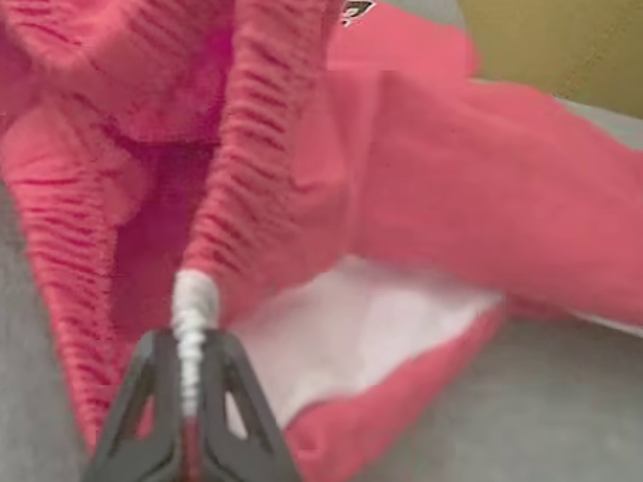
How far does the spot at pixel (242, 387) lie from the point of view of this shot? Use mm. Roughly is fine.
Around 89 millimetres.

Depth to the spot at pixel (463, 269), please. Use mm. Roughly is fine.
Around 175 millimetres.

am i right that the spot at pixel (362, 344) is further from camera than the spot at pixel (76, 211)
Yes.

